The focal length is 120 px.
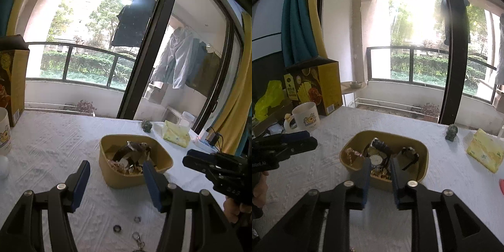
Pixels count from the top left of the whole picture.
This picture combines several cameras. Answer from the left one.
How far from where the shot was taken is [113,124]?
1.451 ft

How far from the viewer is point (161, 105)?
244.7 centimetres

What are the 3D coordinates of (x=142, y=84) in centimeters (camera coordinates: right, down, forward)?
(8.4, -21.0, 57.4)

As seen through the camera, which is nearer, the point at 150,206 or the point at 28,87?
the point at 150,206

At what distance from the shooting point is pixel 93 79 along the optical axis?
184.0 centimetres

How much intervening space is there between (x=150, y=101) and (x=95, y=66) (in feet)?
3.92

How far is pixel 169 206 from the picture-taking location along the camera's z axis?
6.1 centimetres

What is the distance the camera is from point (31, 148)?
20.5 centimetres

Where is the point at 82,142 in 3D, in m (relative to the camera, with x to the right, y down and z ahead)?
(-0.114, 0.042, 0.296)

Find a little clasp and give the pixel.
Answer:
[136,236]

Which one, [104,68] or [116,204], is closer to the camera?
[116,204]

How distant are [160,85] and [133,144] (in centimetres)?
223.1

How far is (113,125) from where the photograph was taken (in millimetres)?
433

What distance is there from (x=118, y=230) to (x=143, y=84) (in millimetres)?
587

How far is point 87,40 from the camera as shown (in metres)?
1.43

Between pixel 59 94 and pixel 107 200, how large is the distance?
1.85 m

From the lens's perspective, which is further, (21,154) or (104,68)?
(104,68)

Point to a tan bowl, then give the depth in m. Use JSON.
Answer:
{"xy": [123, 180], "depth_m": 0.192}

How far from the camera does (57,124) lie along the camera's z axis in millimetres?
318
